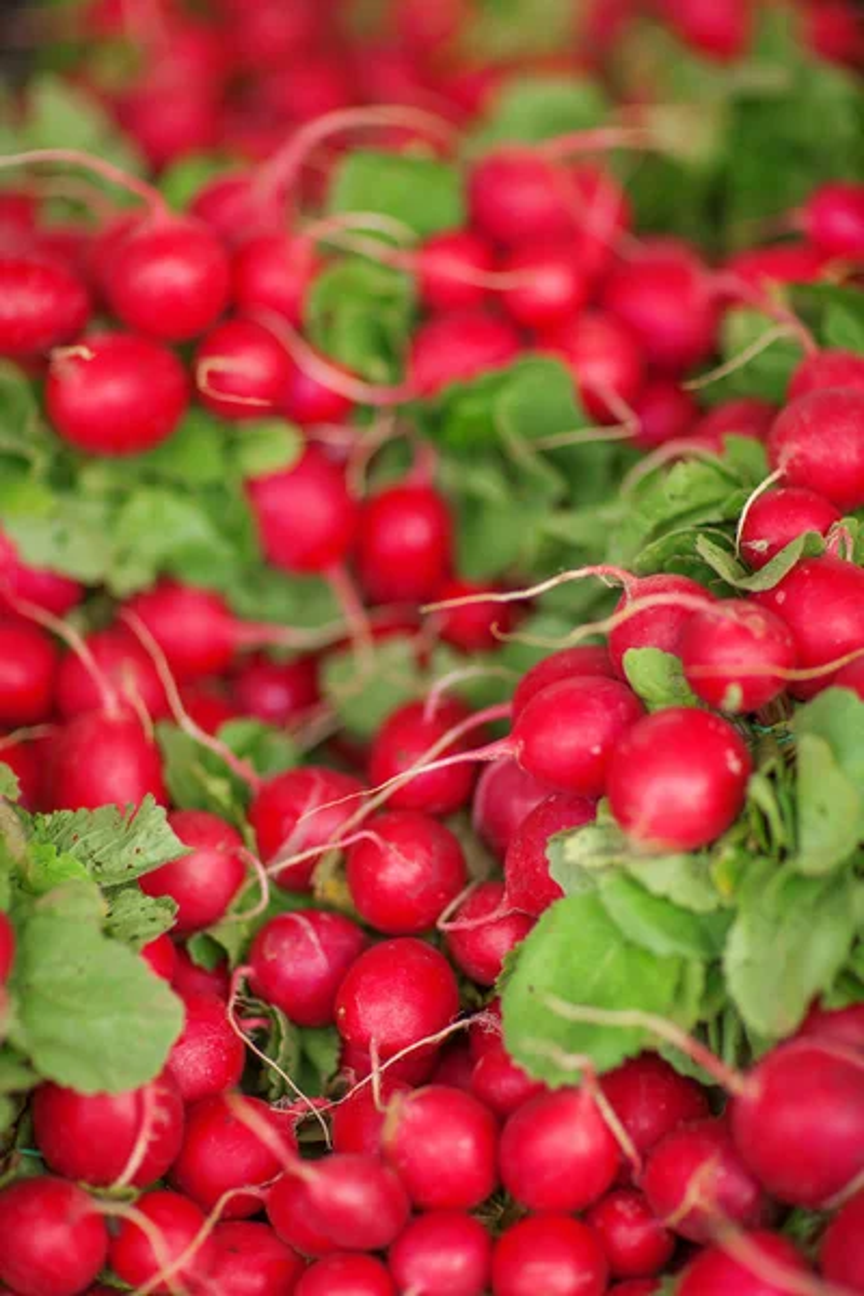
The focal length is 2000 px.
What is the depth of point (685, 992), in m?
0.410
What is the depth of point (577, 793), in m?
0.435
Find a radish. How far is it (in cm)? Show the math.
Position in the image: (109, 1132)
Opposite edges: (35, 1132), (182, 1132)
Size in the image = 182 - 35 = 147 px
Actual size ≈ 3.0 cm
Depth = focal length * actual size / size in the image = 2000 * 3.0 / 147 = 40.8 cm
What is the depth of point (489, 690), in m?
0.536
